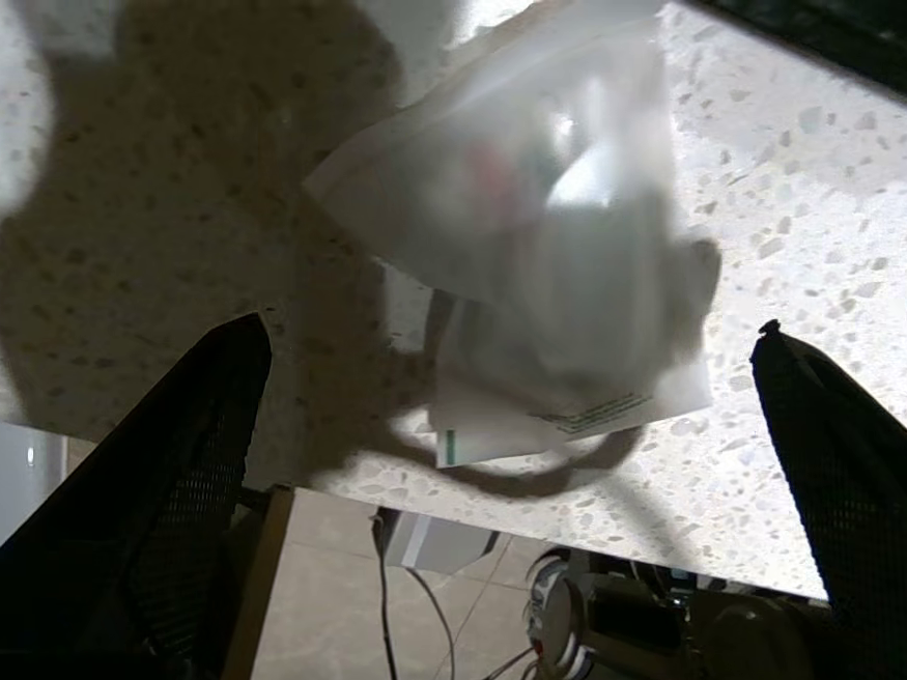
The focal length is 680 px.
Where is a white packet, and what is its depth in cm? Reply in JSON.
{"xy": [501, 188], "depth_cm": 12.3}
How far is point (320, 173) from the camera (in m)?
0.128
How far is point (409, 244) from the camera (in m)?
0.128
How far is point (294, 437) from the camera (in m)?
0.167
